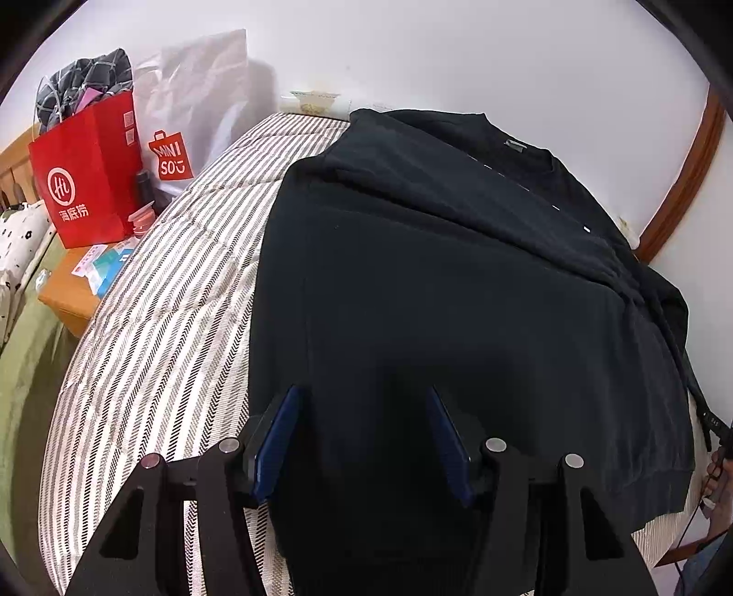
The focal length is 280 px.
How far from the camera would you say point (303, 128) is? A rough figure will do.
~335 mm
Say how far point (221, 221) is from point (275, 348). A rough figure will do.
~127 mm
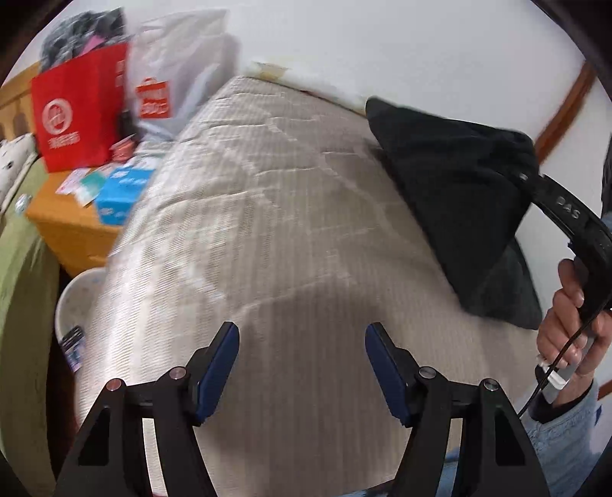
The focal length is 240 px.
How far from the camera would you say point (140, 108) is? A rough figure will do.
~332 mm
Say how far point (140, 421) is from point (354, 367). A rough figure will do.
~145 mm
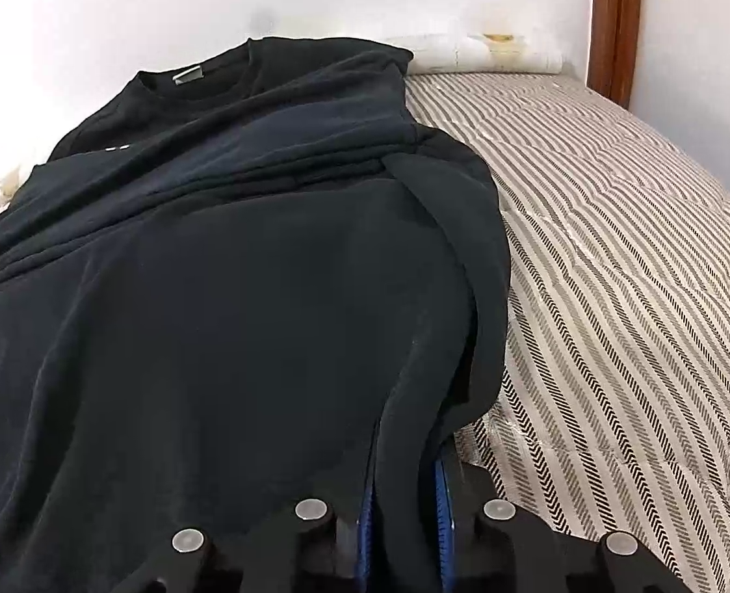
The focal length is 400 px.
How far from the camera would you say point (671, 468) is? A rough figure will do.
~100 mm
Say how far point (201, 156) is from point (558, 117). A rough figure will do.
~304 mm
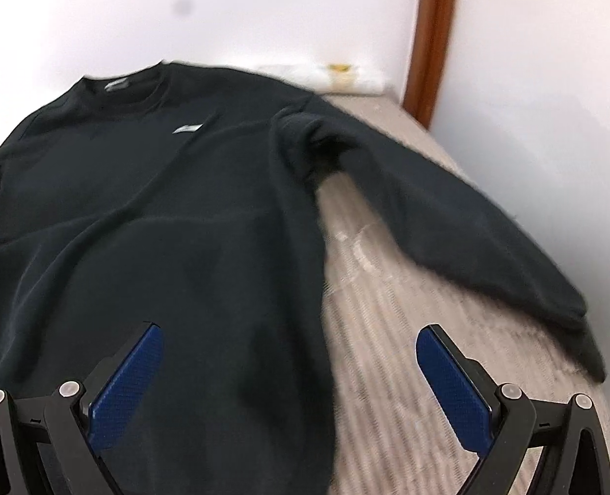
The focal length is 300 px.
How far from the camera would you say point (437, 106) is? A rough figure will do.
~525 mm
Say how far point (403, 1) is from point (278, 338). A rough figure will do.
~678 mm
